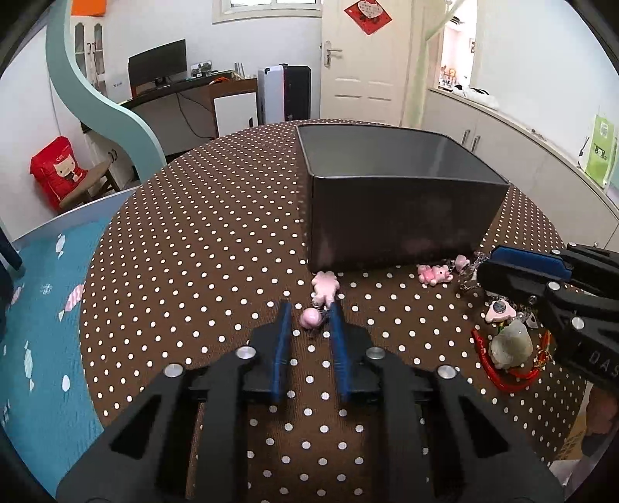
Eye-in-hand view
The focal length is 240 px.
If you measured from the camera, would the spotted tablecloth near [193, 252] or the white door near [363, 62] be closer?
Pretty sure it's the spotted tablecloth.
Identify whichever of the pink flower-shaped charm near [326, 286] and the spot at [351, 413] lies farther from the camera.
The pink flower-shaped charm near [326, 286] is more distant.
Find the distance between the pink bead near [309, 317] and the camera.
12 cm, roughly.
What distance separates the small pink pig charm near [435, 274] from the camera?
Looks like 14 cm.
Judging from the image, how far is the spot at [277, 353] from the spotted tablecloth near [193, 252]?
I get 12 cm.
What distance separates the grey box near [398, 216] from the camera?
The depth is 13 cm.
